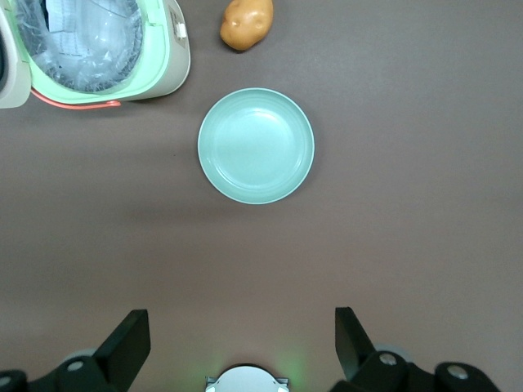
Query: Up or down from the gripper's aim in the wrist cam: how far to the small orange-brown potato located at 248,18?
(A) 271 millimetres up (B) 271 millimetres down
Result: (A)
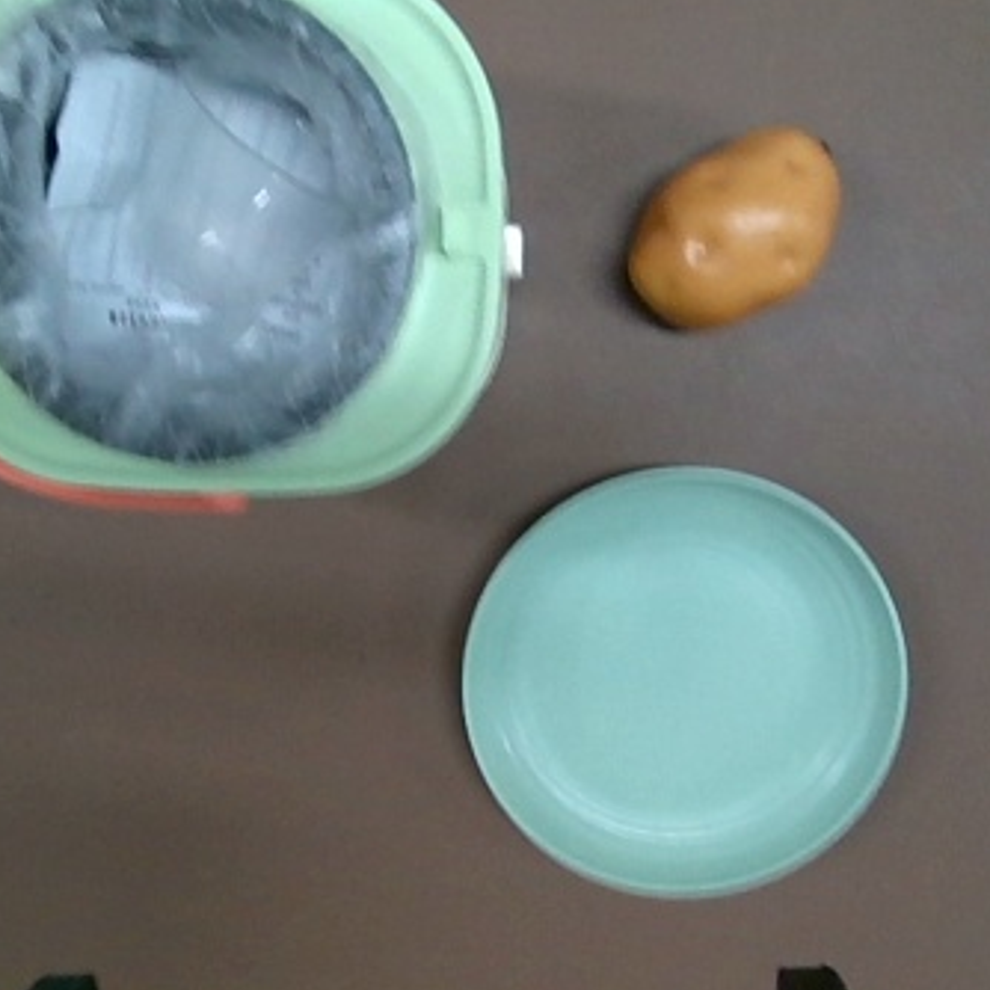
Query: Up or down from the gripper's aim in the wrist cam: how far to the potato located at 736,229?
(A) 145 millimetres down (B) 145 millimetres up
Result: (B)
